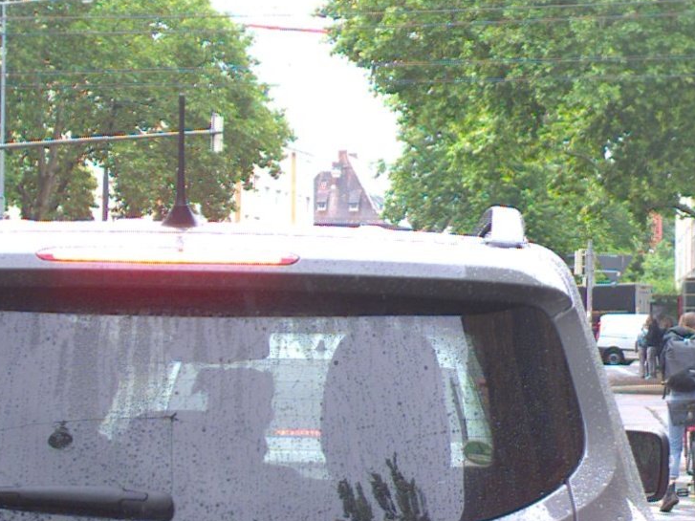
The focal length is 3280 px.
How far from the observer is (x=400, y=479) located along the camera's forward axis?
189 inches

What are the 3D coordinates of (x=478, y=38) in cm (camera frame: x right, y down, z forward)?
(300, -503, 7502)

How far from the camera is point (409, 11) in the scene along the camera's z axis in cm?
7610

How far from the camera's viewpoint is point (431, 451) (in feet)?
16.0

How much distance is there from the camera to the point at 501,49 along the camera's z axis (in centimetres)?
7915

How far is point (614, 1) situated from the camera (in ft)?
237

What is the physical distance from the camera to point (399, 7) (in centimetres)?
7541

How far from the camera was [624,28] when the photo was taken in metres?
71.2

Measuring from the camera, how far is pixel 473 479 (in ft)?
15.8

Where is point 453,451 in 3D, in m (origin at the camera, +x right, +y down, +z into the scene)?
(0.16, 0.28, 4.83)

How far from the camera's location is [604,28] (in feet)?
234

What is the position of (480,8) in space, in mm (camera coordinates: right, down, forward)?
(3063, -5775, 75506)
